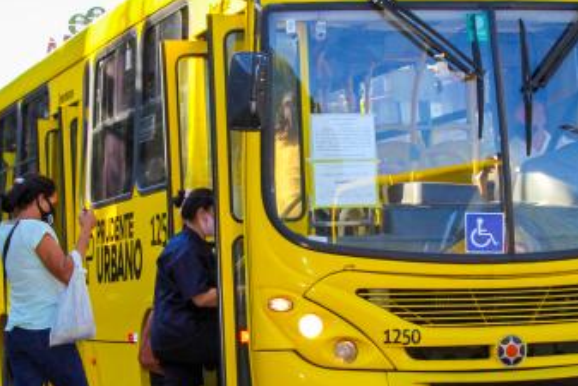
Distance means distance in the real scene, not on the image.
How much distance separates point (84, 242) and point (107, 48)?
2.85 metres

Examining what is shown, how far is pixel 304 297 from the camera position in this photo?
9.69m

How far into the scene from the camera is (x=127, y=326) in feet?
40.6

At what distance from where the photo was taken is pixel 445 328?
9.71m

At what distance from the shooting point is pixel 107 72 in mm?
13297

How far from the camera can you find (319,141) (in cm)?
988

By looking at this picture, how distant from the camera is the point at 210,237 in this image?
10.5m

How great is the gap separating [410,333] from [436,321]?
0.50 ft

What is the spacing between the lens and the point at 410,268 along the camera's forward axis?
9.67 m

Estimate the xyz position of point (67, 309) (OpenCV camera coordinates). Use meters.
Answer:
(-1.22, 0.64, 10.30)

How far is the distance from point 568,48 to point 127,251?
3647 millimetres

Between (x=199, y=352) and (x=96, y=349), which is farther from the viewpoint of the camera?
(x=96, y=349)

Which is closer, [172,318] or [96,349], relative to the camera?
[172,318]

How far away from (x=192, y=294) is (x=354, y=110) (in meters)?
1.43

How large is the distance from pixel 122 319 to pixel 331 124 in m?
3.21

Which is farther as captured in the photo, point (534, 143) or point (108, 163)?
point (108, 163)

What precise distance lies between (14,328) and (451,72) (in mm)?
2818

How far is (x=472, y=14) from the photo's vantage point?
1017 cm

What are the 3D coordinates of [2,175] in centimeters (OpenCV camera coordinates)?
(-267, -16, 1743)

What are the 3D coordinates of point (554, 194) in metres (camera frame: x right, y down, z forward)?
(1.44, 0.01, 9.99)

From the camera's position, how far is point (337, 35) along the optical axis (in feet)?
33.0
